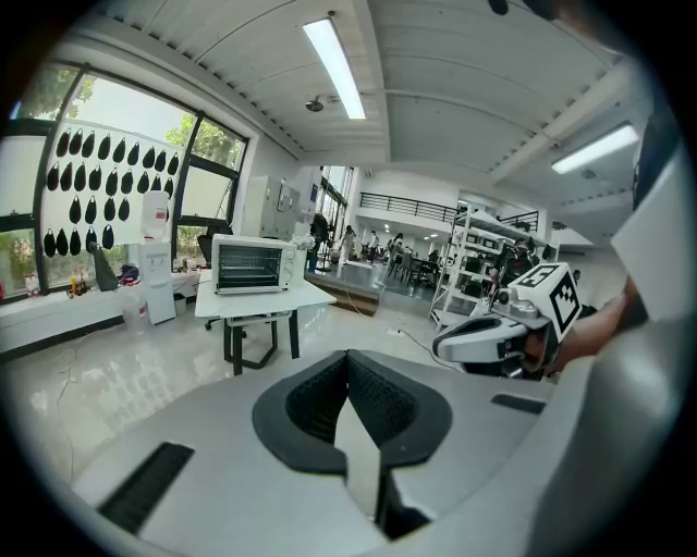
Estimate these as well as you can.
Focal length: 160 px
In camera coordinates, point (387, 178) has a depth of 4.7 m.
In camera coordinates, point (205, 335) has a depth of 1.3 m.
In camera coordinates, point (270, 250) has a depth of 0.8 m.
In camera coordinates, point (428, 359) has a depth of 1.6 m.
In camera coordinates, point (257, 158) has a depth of 2.2 m.
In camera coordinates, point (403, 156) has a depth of 2.5 m.
